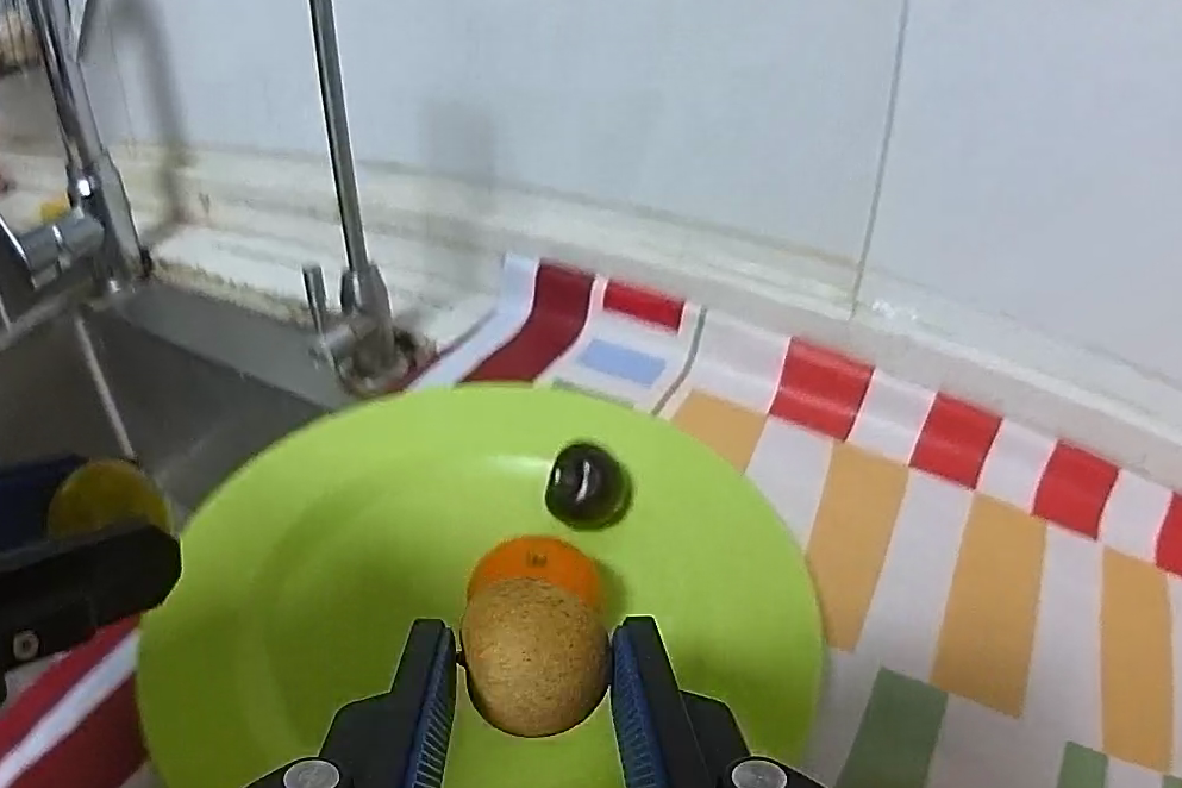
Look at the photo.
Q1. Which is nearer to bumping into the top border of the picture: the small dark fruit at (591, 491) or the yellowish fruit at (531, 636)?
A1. the small dark fruit

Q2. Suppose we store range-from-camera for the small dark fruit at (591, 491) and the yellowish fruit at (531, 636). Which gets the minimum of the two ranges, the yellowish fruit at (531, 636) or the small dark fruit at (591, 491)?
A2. the yellowish fruit

